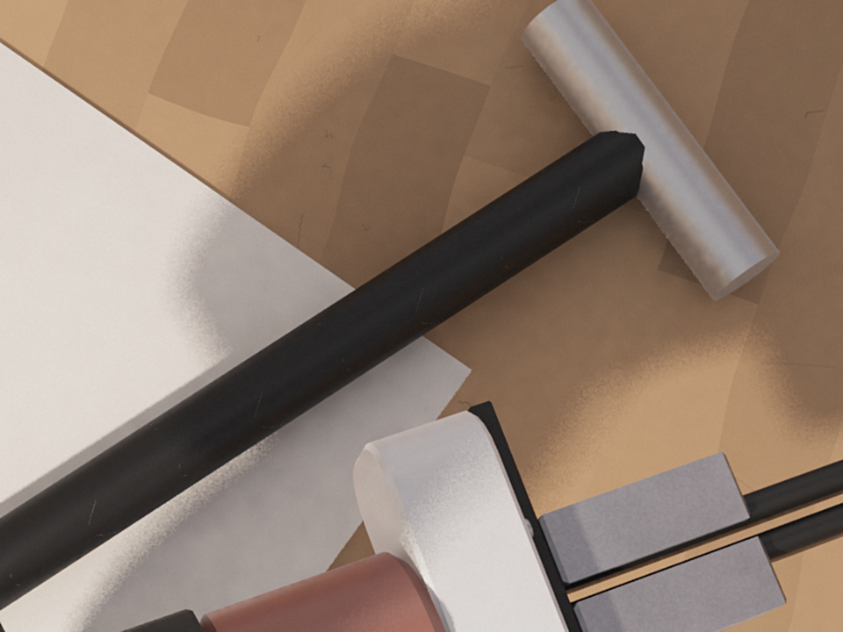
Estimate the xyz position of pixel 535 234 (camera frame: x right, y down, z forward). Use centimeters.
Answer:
(3.7, -2.6, 62.1)

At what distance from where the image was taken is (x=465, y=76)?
66.2 cm

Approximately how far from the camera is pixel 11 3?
66.7cm

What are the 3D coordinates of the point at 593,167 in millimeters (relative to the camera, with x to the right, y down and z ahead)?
(56, -48, 625)

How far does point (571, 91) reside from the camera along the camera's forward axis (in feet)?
2.094

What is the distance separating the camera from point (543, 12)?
63.9 cm

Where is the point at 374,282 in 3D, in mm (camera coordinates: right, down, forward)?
(-15, -11, 619)

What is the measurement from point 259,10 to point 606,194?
14.0 centimetres

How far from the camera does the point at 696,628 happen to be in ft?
1.471

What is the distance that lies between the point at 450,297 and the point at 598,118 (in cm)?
7.9

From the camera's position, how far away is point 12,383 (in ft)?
2.070

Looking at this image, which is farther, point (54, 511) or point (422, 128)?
point (422, 128)

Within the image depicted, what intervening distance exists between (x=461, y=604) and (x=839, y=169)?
285 mm

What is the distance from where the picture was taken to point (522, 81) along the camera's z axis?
2.170 feet

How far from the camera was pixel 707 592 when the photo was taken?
17.77 inches

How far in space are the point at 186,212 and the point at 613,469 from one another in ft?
0.545

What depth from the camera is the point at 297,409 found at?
24.06 inches

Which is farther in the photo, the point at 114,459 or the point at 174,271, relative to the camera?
the point at 174,271

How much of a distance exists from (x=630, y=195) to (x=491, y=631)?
0.775 feet

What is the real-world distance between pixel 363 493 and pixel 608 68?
0.729 feet

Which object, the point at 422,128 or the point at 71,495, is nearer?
the point at 71,495
